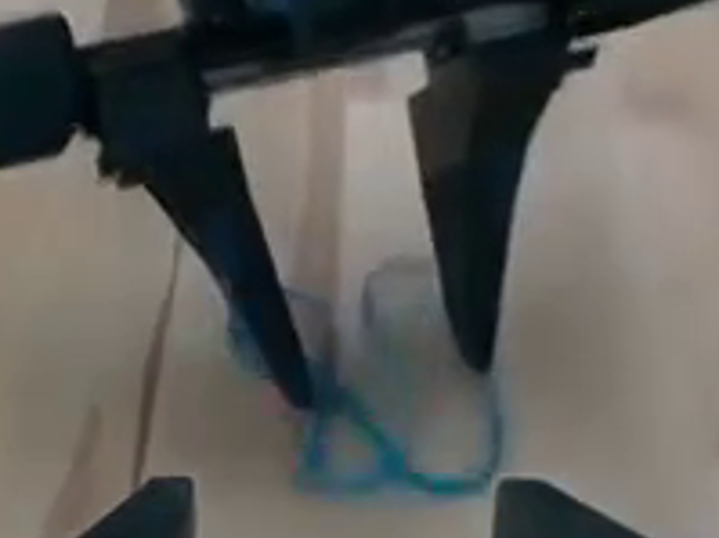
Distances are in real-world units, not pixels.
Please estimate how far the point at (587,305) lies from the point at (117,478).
It's about 12.8 cm.
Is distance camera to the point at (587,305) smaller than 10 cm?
No
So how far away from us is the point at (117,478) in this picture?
The point at (117,478) sits about 26.2 cm away.
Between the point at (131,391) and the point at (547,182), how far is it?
Estimated: 13.7 cm.
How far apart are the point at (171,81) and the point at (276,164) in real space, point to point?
Estimated: 11.0 cm.
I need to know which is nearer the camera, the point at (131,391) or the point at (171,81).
The point at (171,81), it seems.
